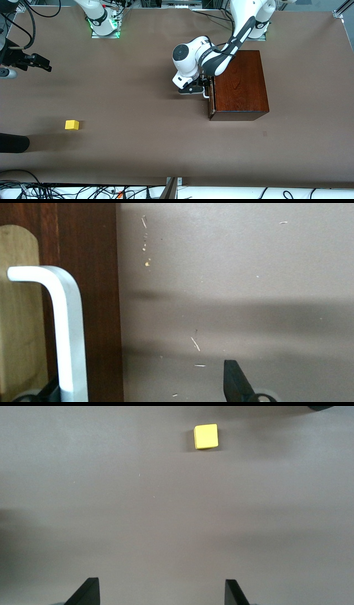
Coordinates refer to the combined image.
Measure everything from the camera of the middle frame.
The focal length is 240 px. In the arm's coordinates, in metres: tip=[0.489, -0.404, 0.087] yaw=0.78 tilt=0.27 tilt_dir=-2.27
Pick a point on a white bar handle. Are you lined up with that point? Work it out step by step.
White bar handle: at (72, 335)
Where the gripper would land: (183, 323)
Error right in the image ~ -0.021 m
Error up in the image ~ 0.040 m (measured in the arm's xy plane; from this camera angle, the point appears below the landing spot)
Image right, in the arm's axes = (cos(yaw), sin(yaw)) = (cos(0.78), sin(0.78)) = (0.711, 0.703)
Image up, in the arm's axes = (-sin(yaw), cos(yaw)) = (-0.703, 0.711)
Move = error right * image right + error up * image up = -0.021 * (0.711, 0.703) + 0.040 * (-0.703, 0.711) = (-0.043, 0.014) m
Target = tip + move = (0.489, -0.404) + (-0.043, 0.014) = (0.446, -0.390) m
Length of the move = sqrt((-0.043)**2 + 0.014**2) = 0.045 m
Lined up (within 0.02 m)? 0.045 >= 0.02, so no
